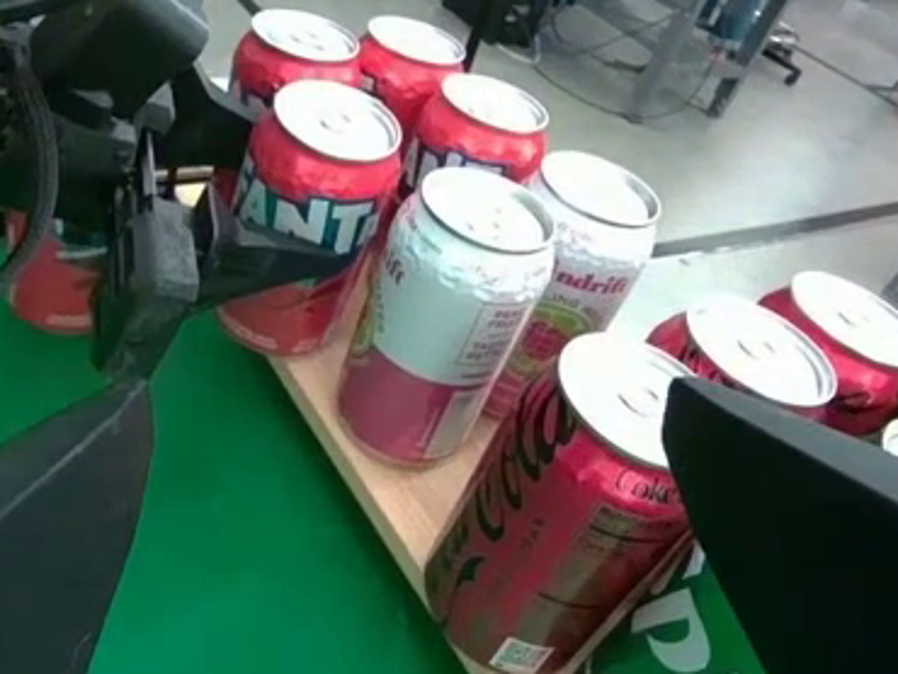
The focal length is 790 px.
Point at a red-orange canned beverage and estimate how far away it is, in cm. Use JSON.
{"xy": [726, 338], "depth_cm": 27.4}
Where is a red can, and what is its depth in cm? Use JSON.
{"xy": [321, 161], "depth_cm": 31.4}
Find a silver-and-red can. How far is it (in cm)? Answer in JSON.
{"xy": [564, 529], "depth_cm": 23.4}
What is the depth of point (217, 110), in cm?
34.8
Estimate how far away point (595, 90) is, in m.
3.262
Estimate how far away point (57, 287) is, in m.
0.397
